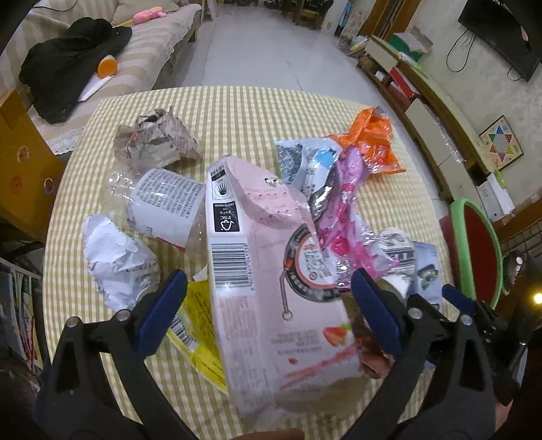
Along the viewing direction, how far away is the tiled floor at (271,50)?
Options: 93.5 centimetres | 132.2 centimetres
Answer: 132.2 centimetres
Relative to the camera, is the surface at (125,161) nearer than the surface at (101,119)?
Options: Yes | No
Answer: Yes
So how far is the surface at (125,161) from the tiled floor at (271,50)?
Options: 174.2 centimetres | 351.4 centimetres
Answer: 174.2 centimetres
